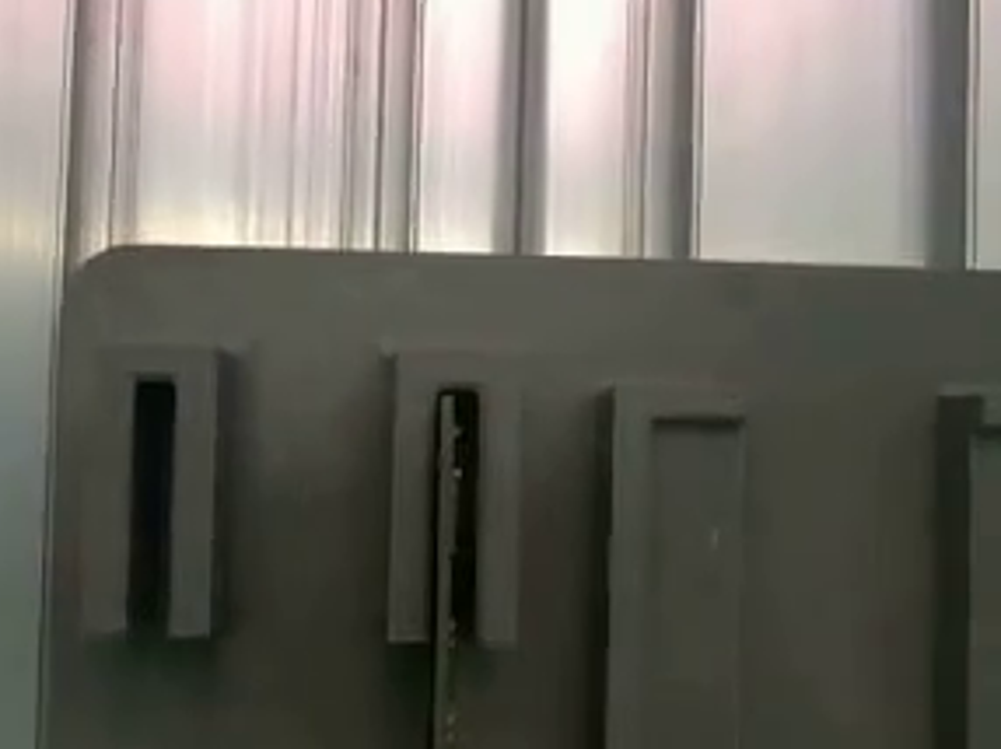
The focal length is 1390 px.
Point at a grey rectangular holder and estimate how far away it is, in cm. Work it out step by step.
Pixel: (670, 435)
Opposite edges: (608, 613), (741, 615)
Span in pixels = √((741 - 608)² + (615 - 613)²) = 133 px
Actual span ≈ 1.8 cm
Depth = focal length · actual span / span in pixels = 1390 · 1.8 / 133 = 18.8 cm
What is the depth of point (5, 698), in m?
0.19
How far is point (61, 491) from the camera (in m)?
0.19
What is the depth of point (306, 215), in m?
0.20
